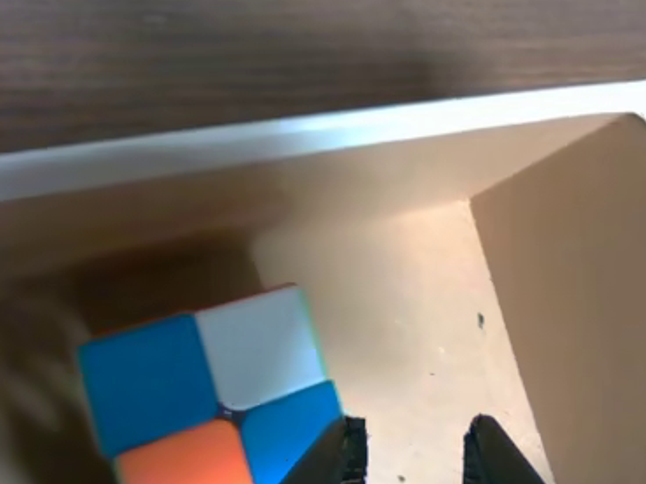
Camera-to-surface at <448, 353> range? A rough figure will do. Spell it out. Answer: two hundred one millimetres
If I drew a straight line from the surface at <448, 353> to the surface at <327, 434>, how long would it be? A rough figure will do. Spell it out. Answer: one hundred twenty-three millimetres
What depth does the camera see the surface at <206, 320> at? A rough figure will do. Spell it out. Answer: one hundred thirty-one millimetres
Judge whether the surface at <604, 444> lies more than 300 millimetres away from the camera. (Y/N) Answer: N
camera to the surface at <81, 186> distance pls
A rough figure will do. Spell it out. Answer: ninety-three millimetres
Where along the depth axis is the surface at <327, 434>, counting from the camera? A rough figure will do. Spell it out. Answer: eighty-seven millimetres
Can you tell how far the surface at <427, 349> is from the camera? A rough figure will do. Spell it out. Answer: two hundred millimetres
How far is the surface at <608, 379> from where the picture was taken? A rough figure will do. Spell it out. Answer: one hundred fifty-six millimetres
